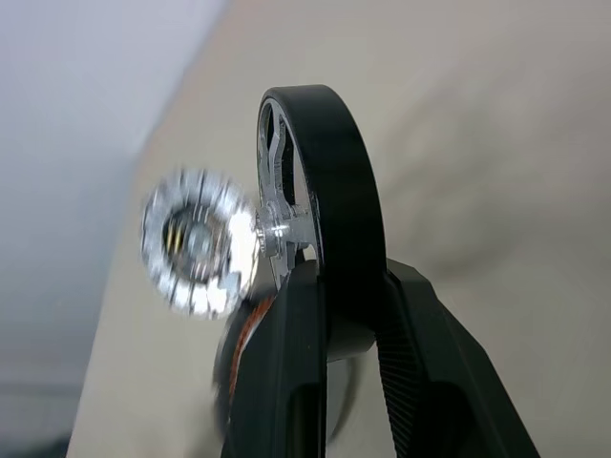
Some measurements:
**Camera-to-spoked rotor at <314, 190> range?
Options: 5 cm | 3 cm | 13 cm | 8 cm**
8 cm

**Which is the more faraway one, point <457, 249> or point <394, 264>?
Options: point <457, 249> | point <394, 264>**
point <457, 249>

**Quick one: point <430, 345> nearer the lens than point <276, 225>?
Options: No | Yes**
Yes

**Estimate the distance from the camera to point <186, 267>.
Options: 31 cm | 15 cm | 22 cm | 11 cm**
22 cm

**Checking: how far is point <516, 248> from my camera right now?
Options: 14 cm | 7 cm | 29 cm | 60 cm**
14 cm

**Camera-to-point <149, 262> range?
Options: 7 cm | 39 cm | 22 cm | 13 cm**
22 cm

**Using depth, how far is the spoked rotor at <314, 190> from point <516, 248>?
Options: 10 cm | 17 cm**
10 cm

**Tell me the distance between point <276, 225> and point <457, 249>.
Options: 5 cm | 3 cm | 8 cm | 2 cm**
8 cm

